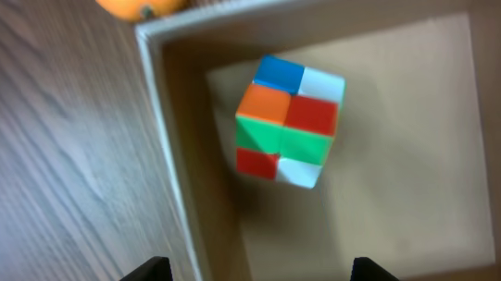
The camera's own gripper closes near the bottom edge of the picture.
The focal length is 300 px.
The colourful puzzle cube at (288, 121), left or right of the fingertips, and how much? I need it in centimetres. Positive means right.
1.6

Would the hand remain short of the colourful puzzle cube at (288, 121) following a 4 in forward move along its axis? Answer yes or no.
No

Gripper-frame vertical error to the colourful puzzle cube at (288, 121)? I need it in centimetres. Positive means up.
2.9

